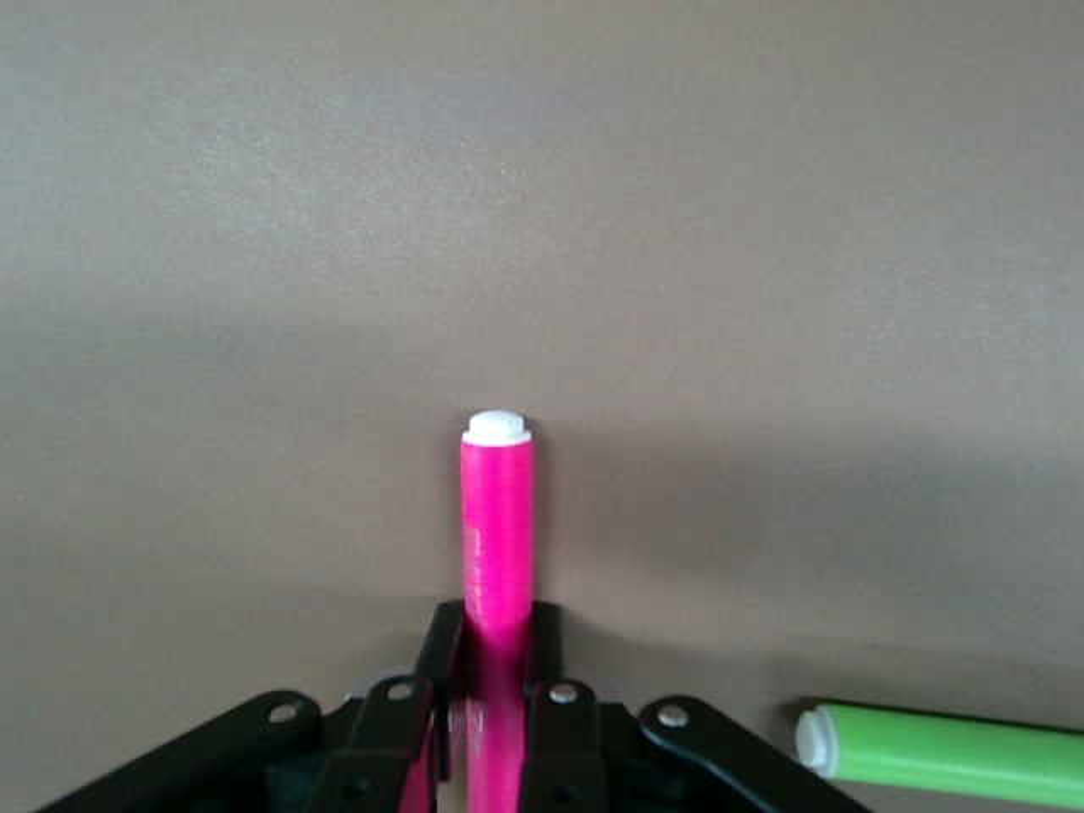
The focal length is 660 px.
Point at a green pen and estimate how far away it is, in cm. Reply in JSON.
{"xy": [856, 744], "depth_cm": 14.8}
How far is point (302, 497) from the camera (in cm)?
15.8
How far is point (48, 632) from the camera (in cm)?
16.7
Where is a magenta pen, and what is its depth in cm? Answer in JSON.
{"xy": [498, 449], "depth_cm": 13.7}
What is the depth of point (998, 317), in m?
0.143
